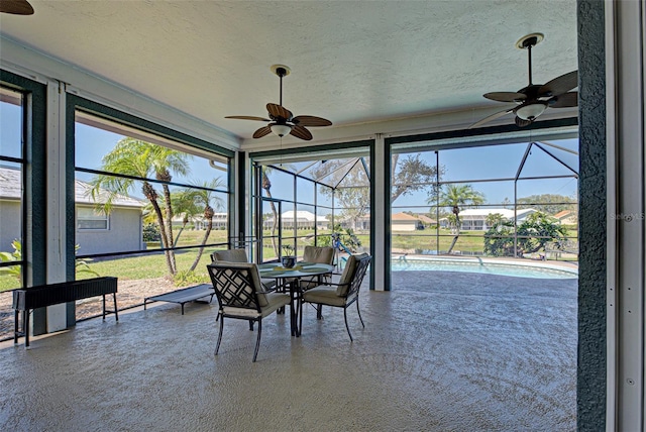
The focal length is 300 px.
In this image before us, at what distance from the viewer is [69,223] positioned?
12.1ft

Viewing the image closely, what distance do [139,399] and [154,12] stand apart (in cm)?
321

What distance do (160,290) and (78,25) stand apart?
3.92m

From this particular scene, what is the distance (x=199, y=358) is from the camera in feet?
9.37

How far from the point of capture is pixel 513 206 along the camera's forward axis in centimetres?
798

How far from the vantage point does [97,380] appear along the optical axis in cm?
247

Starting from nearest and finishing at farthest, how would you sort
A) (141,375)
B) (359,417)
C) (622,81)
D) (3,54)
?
(622,81), (359,417), (141,375), (3,54)

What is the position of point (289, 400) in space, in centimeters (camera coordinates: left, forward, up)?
(25, 220, -135)

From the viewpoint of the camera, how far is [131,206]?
4664 millimetres

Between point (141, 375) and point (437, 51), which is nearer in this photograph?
point (141, 375)

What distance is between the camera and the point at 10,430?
189 centimetres

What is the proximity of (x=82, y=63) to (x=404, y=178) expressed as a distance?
7631 mm

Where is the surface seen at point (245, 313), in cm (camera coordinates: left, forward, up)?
(76, 298, -96)

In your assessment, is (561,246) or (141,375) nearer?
(141,375)

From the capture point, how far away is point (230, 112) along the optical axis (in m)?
5.13

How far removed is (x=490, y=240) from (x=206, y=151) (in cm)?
755

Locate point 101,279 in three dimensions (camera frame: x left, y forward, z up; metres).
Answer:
(2.80, 3.80, -0.80)

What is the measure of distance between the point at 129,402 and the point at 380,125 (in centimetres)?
529

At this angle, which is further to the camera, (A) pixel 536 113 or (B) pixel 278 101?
(B) pixel 278 101

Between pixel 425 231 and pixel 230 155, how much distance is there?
5724mm

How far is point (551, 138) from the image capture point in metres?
5.63

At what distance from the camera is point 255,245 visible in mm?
7059

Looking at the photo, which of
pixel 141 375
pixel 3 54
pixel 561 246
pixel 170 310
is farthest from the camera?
pixel 561 246
